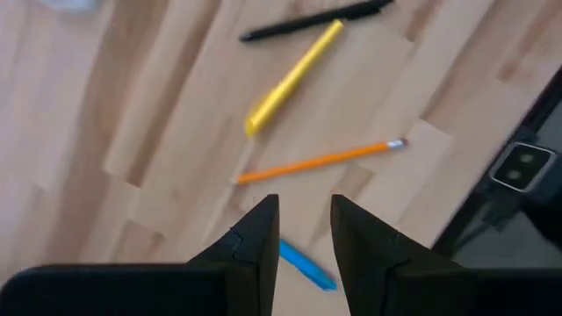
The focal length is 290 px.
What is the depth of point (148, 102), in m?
0.281
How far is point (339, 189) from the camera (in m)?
0.306
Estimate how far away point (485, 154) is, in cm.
30.0
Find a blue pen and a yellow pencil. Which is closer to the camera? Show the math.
Blue pen: pixel (290, 254), depth ≈ 31.3 cm
Yellow pencil: pixel (260, 115), depth ≈ 27.6 cm
Compare the depths: 27.6 < 31.3
Closer to the camera: yellow pencil
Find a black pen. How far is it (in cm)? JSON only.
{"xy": [335, 14], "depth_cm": 26.1}
